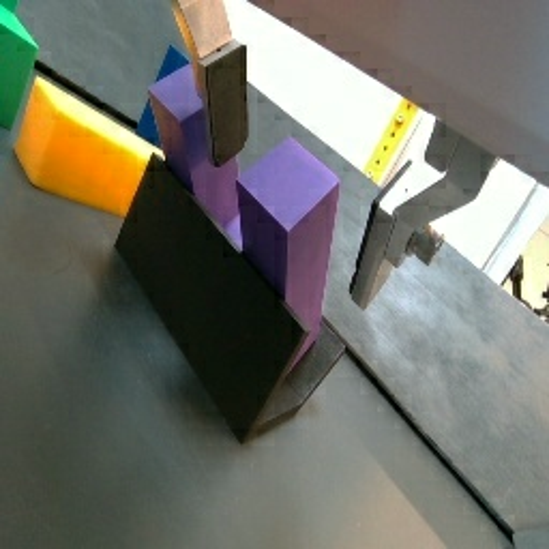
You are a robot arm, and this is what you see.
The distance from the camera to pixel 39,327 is 12.1 cm.
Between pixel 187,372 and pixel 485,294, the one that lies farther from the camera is pixel 485,294.
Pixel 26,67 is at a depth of 20.9 cm.
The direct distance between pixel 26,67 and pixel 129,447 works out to 20.2 cm.
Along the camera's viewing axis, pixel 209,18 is 13.2 cm out.
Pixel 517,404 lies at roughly 33.3 cm from the camera.
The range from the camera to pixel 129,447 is 11.0 cm.
